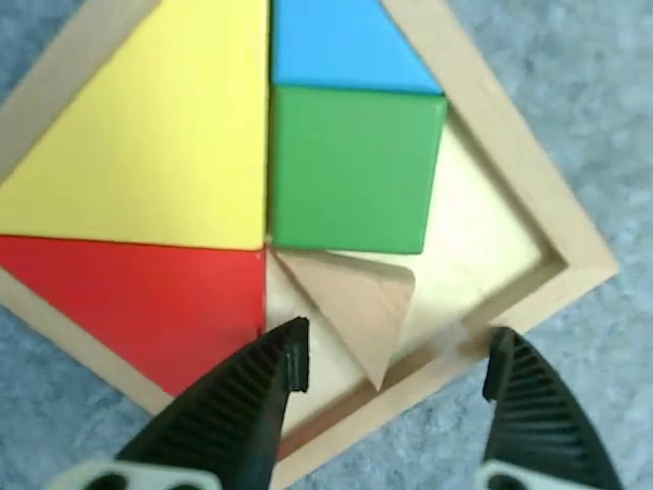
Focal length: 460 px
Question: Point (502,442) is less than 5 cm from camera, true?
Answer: No

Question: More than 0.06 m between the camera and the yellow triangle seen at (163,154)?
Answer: Yes

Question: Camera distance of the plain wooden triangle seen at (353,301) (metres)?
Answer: It's about 0.115 m away.

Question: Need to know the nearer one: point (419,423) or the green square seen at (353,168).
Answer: The green square seen at (353,168) is nearer the lens.

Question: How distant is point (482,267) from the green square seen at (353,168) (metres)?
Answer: Somewhere around 0.043 m.

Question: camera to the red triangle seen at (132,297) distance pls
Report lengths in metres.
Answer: It's roughly 0.117 m from the lens.

